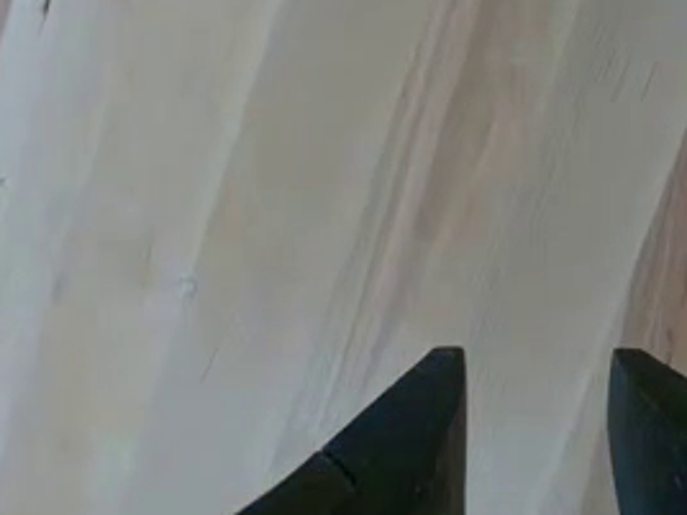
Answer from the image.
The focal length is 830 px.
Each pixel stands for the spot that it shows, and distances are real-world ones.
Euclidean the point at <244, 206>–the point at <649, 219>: 0.131 metres
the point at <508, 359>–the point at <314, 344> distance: 0.064 metres
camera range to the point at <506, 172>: 0.260 metres
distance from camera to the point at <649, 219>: 0.249 metres
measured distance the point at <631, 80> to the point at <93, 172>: 0.180 metres
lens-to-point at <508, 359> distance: 0.264 metres
